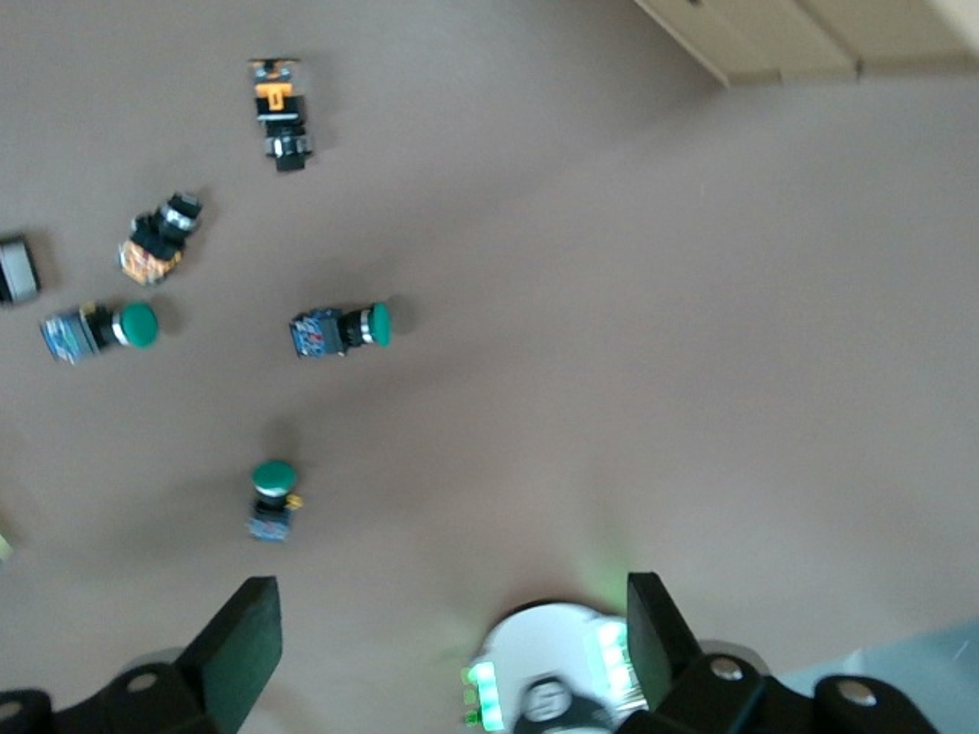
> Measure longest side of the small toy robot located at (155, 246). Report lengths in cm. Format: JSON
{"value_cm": 7.9}
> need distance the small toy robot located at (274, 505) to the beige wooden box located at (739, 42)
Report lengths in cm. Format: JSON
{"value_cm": 54.2}
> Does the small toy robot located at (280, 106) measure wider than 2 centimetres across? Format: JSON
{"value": true}
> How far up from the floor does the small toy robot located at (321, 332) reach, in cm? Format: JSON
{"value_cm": 3.0}
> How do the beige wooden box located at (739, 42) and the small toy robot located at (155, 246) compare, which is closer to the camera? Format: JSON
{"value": "beige wooden box"}
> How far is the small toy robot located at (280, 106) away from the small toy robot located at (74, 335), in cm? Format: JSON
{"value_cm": 25.7}
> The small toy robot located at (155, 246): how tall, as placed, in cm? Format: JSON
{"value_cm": 2.8}
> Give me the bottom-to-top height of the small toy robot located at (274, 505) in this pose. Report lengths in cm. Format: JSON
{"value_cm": 3.3}
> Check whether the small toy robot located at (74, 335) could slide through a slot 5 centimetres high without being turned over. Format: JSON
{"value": true}
